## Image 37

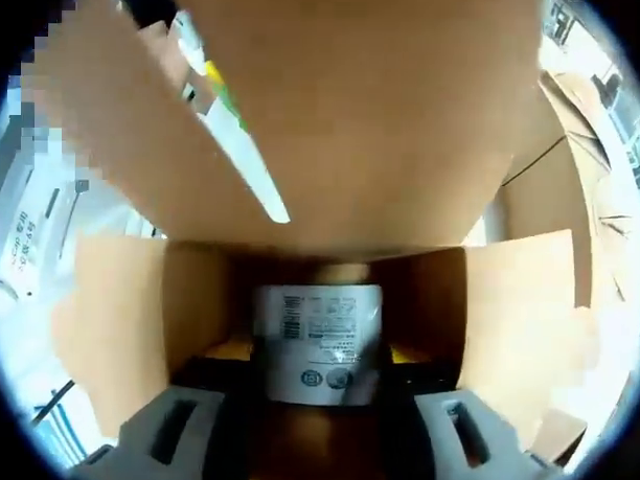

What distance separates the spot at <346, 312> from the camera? The camera is separated from the spot at <346, 312> by 4 in.
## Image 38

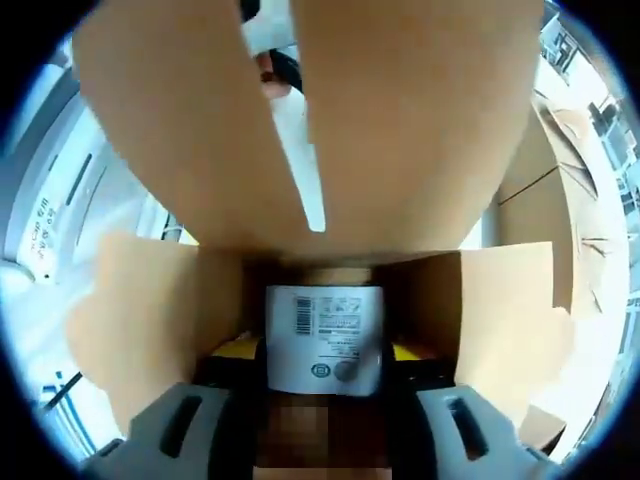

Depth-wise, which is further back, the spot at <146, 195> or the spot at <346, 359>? Of the spot at <146, 195> and the spot at <346, 359>, the more remote from the camera is the spot at <146, 195>.
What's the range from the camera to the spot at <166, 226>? The spot at <166, 226> appears at a camera distance of 10 in.
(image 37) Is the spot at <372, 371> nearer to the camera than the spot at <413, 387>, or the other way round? Comparing how far the spot at <413, 387> and the spot at <372, 371> are from the camera, the nearer is the spot at <413, 387>.
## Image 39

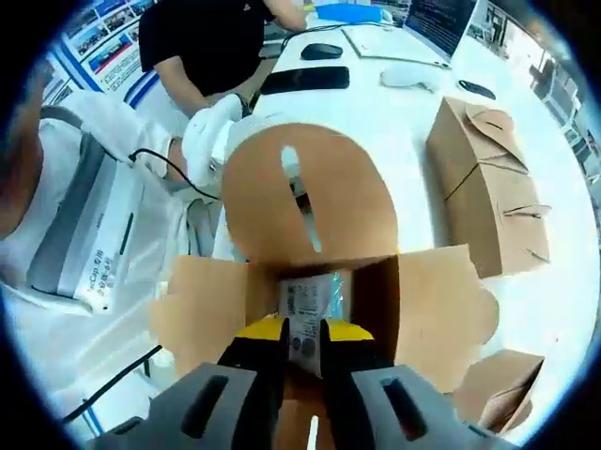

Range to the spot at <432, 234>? The spot at <432, 234> sits 7 in from the camera.
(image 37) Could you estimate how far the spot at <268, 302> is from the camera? The distance from the camera to the spot at <268, 302> is 4 in.
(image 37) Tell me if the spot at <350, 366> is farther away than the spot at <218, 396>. Yep.
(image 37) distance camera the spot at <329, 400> The spot at <329, 400> appears at a camera distance of 3 in.
